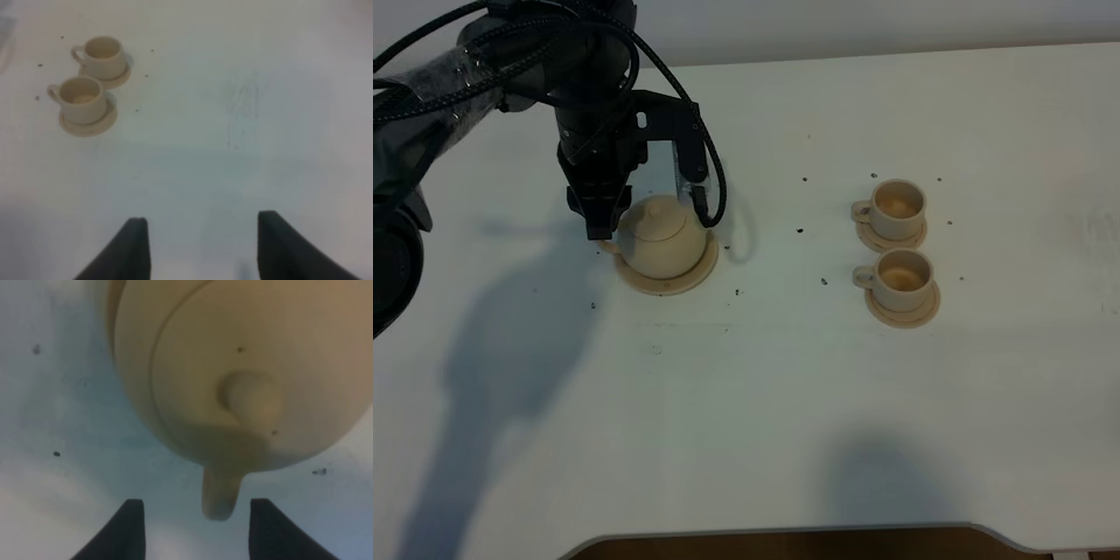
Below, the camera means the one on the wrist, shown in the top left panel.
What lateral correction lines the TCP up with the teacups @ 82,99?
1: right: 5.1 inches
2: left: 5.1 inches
2
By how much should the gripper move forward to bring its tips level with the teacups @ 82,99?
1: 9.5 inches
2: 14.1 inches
2
